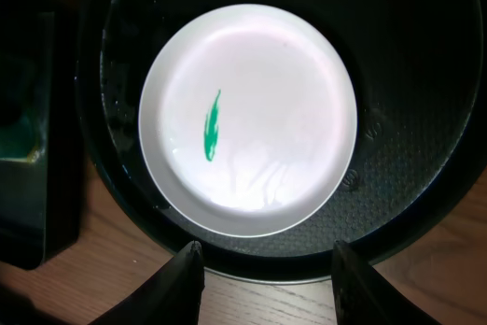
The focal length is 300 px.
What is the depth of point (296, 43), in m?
0.24
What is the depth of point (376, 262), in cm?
22.5
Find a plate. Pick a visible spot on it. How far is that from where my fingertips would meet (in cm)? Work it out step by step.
Where the fingertips would meet: at (262, 267), depth: about 9.5 cm
Plate: at (246, 120), depth: about 25.9 cm
Forward = object depth - fingertip depth = 25.9 - 9.5 = 16.4 cm
Right of the fingertips: about -1.4 cm
Down from the fingertips: about -6.5 cm
Straight-line distance = sqrt(forward^2 + right^2 + down^2) = sqrt(16.4^2 + (-1.4)^2 + (-6.5)^2) = 17.7 cm
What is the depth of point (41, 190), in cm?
33.9
